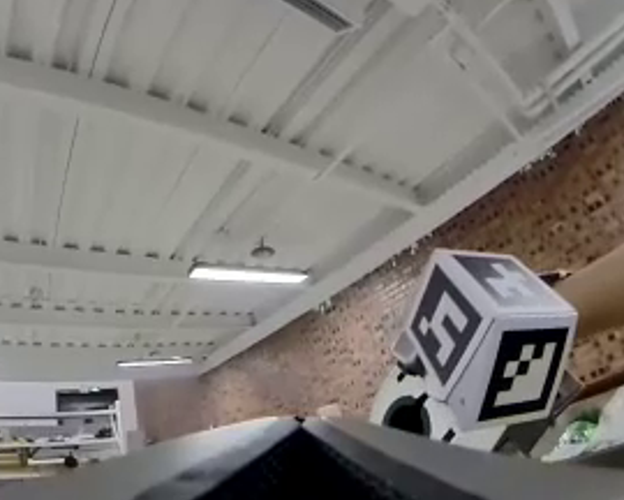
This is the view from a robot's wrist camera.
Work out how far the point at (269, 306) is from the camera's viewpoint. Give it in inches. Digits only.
160.3

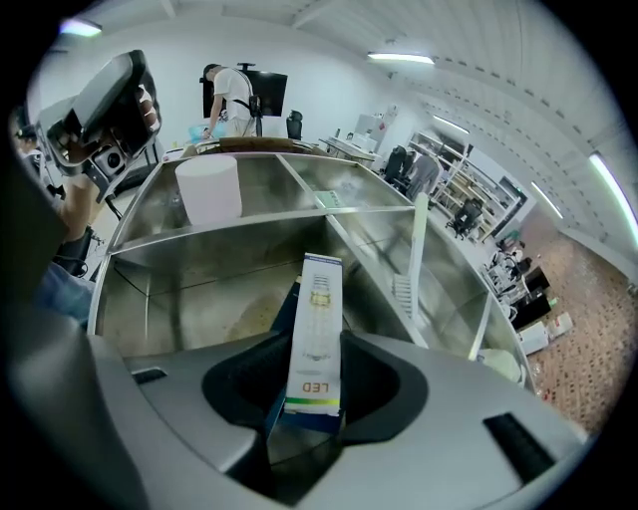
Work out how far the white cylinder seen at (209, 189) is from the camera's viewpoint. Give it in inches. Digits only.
5.7

